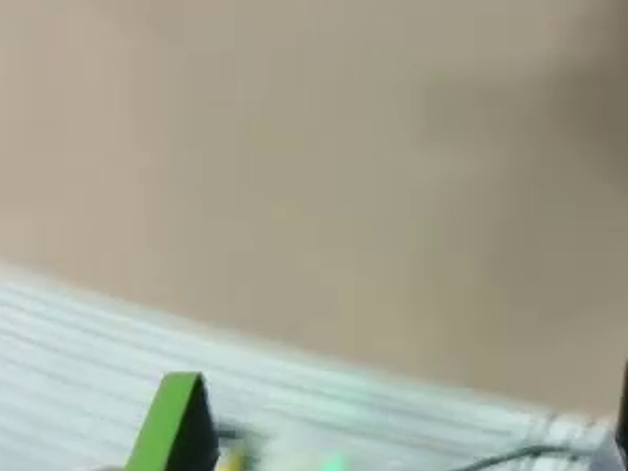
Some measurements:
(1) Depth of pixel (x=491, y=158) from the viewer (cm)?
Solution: 30.7 cm
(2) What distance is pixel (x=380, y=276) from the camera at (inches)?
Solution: 13.7 in
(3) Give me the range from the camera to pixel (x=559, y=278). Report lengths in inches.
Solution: 12.9 in
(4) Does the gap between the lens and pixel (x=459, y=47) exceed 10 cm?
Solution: Yes
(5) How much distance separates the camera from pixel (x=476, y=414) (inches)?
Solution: 21.6 in
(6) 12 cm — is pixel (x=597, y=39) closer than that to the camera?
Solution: No
